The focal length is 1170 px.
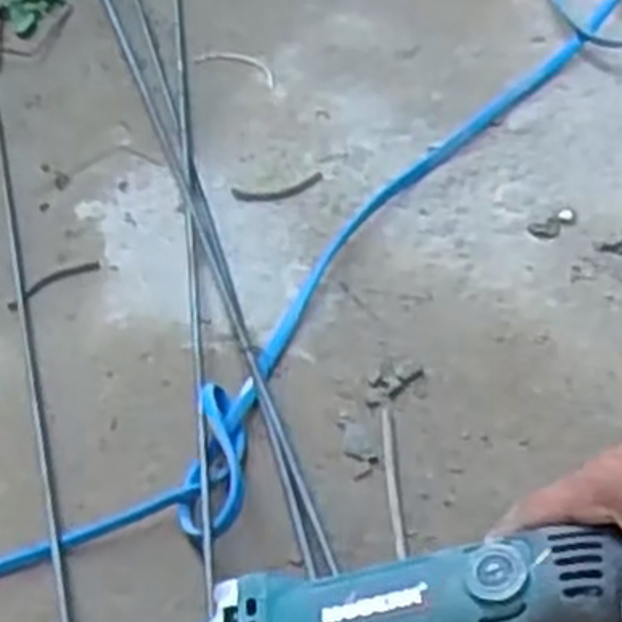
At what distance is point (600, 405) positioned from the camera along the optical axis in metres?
0.73

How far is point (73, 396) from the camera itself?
2.436 ft

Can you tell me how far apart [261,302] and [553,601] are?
1.177ft

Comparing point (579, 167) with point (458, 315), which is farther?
point (579, 167)

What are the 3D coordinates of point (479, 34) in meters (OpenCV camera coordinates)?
(0.137, -0.226, 0.986)

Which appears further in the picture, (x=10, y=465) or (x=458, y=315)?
(x=458, y=315)

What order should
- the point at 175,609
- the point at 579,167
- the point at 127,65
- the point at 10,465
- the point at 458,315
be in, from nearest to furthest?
the point at 175,609 → the point at 10,465 → the point at 458,315 → the point at 579,167 → the point at 127,65

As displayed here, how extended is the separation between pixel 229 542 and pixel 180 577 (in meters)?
0.03

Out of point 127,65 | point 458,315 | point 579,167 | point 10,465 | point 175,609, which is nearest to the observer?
point 175,609

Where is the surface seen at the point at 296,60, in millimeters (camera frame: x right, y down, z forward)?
(-13, -203, 962)

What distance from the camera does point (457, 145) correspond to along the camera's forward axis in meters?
0.88

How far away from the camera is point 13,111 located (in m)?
0.93

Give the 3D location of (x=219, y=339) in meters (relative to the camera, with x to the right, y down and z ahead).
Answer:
(-0.061, 0.019, 0.770)

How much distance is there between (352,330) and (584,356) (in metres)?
0.15

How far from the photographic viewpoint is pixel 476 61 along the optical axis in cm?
96.4

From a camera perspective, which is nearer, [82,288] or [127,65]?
[82,288]

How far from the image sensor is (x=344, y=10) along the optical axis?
101.2 cm

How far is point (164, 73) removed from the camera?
3.169ft

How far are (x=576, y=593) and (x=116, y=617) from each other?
0.27 m

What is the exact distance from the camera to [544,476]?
27.24 inches

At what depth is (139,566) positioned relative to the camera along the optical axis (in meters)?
0.65

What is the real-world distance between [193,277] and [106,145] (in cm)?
16.7

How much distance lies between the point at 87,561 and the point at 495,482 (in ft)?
0.79
